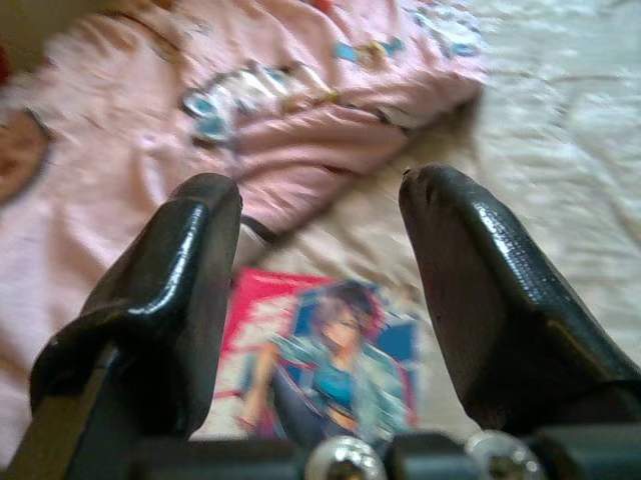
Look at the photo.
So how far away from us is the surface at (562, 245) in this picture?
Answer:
Around 36.5 centimetres.
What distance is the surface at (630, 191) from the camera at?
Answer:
Its depth is about 40.9 centimetres.
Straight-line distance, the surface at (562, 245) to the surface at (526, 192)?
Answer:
About 7.2 centimetres, straight-line.
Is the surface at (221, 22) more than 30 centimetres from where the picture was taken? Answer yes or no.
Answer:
yes
